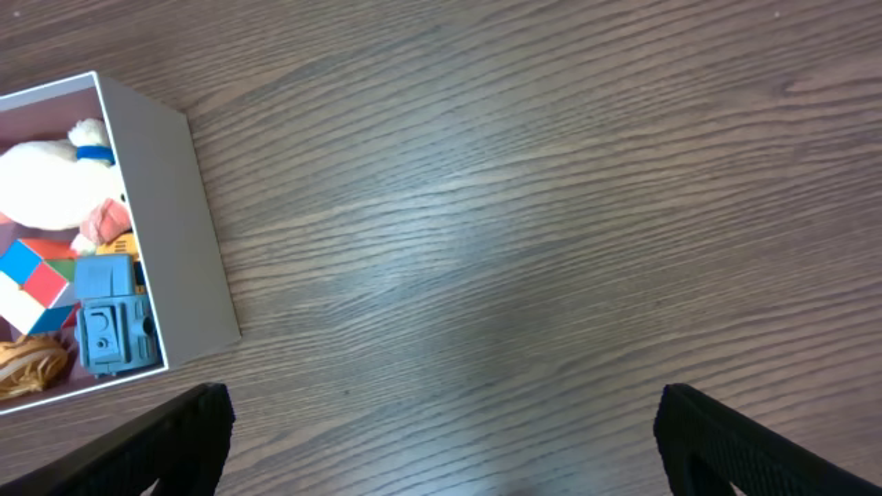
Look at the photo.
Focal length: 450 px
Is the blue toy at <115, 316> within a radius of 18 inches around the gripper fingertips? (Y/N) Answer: Y
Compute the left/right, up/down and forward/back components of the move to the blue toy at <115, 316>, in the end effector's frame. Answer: left 8.5 inches; down 3.7 inches; forward 6.9 inches
